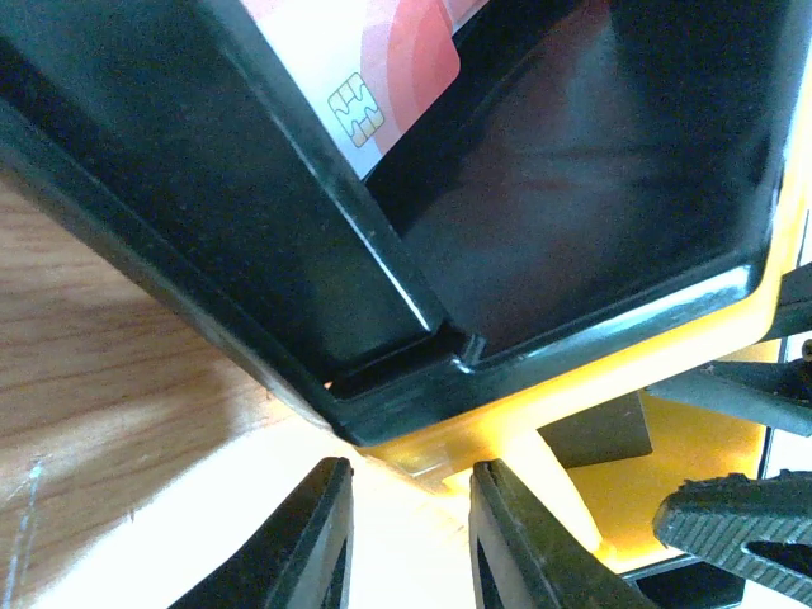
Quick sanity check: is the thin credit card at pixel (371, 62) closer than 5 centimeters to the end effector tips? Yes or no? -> no
